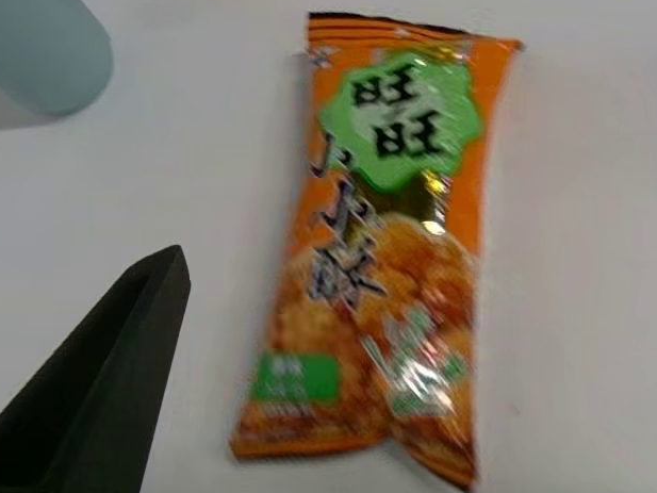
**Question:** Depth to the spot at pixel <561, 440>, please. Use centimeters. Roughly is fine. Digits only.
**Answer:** 25

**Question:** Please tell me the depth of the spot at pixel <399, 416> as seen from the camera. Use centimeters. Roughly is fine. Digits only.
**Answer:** 26

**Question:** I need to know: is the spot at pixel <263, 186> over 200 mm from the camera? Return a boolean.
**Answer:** True

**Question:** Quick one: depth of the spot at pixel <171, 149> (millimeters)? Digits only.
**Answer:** 396

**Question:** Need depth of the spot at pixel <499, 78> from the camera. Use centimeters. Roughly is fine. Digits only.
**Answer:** 30

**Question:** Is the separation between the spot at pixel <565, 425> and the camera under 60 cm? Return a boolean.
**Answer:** True

